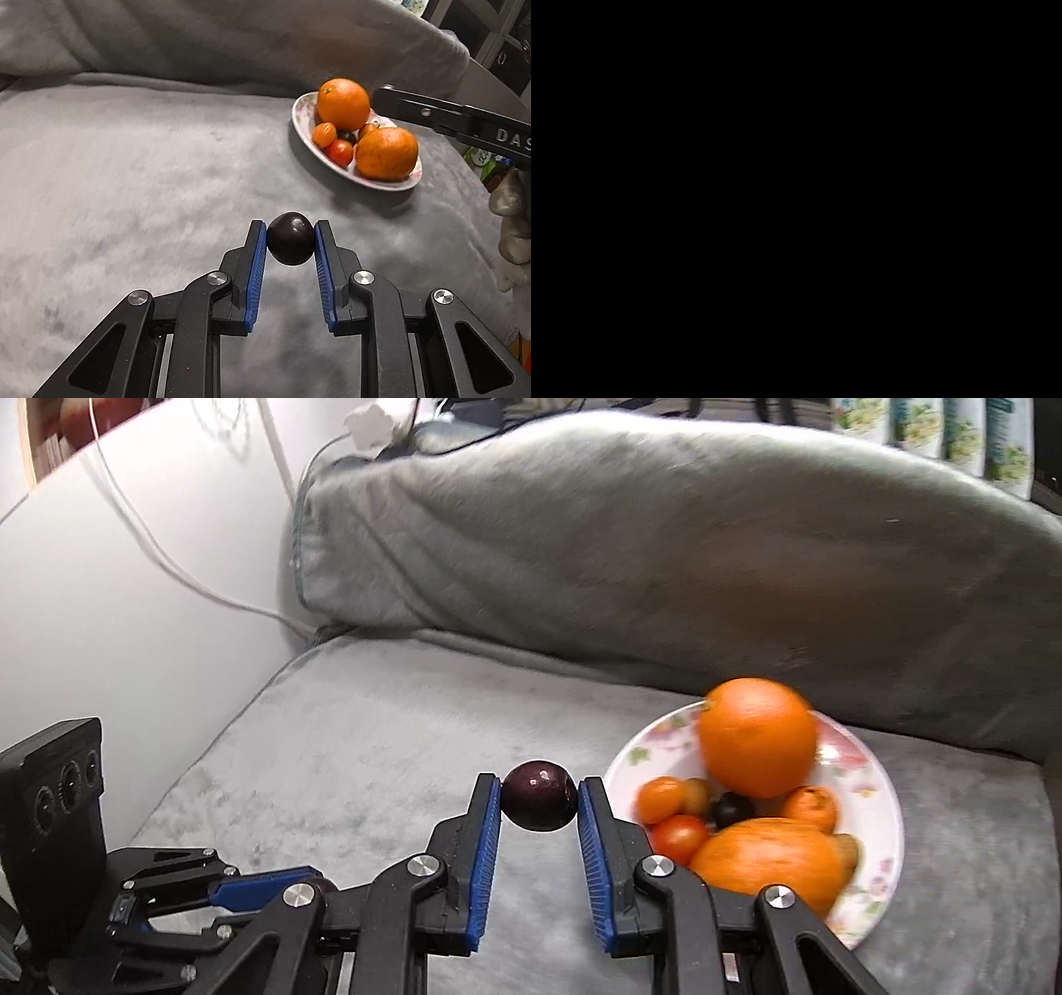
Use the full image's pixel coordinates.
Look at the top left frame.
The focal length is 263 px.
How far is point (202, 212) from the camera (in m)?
0.199
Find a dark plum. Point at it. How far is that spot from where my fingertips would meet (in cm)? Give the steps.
Where the fingertips would meet: pixel (289, 228), depth ~ 13.1 cm
Dark plum: pixel (289, 238), depth ~ 11.1 cm
Forward = object depth - fingertip depth = 11.1 - 13.1 = -2.0 cm
Right of the fingertips ~ 0.0 cm
Down from the fingertips ~ -0.1 cm
Total distance = sqrt(forward**2 + right**2 + down**2) = sqrt((-2.0)**2 + 0.0**2 + (-0.1)**2) = 2.0 cm
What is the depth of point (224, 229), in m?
0.194
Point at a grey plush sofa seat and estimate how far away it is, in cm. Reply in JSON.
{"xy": [125, 155], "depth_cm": 20.7}
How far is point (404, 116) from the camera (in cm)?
15.0
